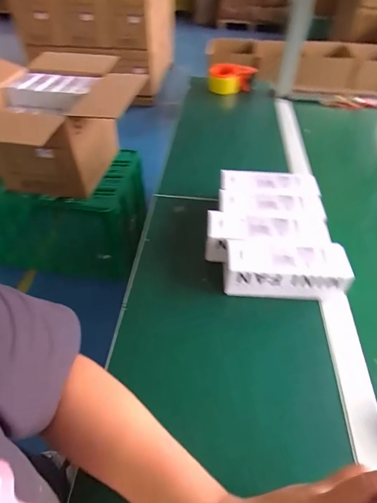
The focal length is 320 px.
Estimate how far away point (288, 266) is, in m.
0.459
